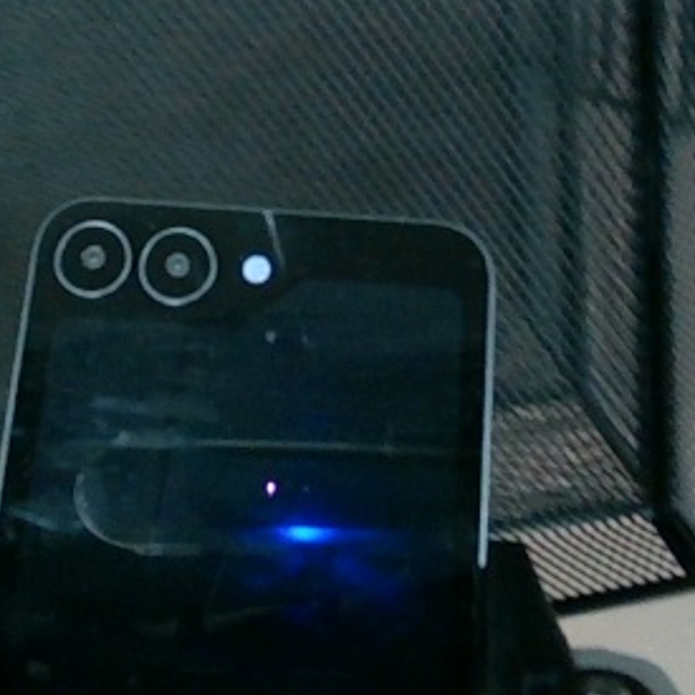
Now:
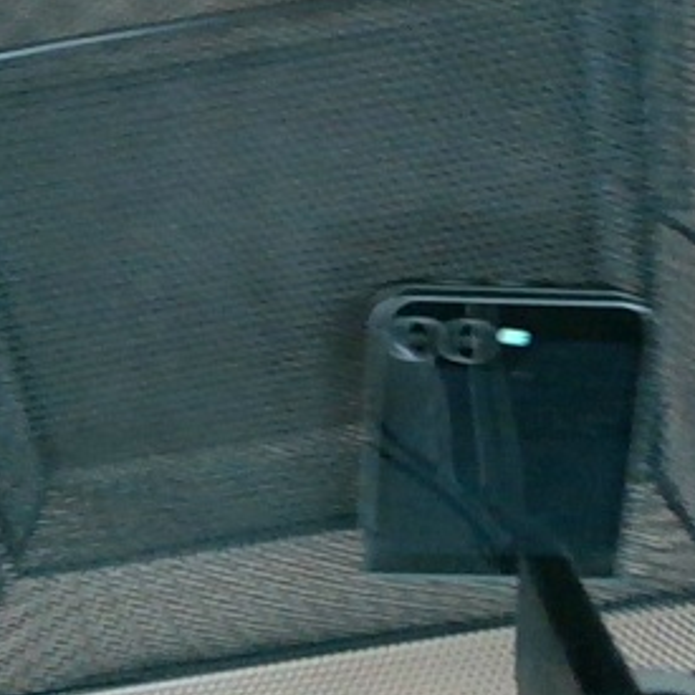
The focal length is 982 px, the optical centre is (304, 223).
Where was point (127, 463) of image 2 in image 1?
[4, 389]
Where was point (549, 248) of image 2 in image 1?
[468, 150]
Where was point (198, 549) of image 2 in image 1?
hidden
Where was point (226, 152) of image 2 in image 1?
[109, 36]
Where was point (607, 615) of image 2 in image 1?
[517, 531]
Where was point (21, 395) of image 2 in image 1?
out of view
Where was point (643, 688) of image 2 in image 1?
on the gripper
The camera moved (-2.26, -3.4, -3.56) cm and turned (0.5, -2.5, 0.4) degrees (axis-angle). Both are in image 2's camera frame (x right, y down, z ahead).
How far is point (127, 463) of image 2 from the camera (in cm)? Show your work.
Match in image 1: (4, 389)
Lens distortion: small
Corrected for the turn = (4, 389) rotated by (-0.5, 2.5, -0.4) degrees = (51, 398)
Shift in x = 51 − 127 = -76 px
Pixels from centre = 51 − 304 = -253 px
Depth = (focal length × move right − pixels from centre × move ahead) ÷ shift = (982 × (-2.26) − (-253) × (-3.56)) ÷ (-76) = (-2219.32 − 900.68) ÷ (-76) = -3120 ÷ (-76) = 41.1 cm
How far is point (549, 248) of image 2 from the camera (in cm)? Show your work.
Match in image 1: (468, 150)
Lens distortion: small
Corrected for the turn = (468, 150) rotated by (-0.5, 2.5, -0.4) degrees = (512, 157)
Shift in y = 157 − 248 = -91 px
Pixels from centre = 157 − 223 = -66 px
Depth = (focal length × move down − pixels from centre × move ahead) ÷ shift = (982 × (-3.4) − (-66) × (-3.56)) ÷ (-91) = (-3338.8 − 234.96) ÷ (-91) = -3573.76 ÷ (-91) = 39.3 cm
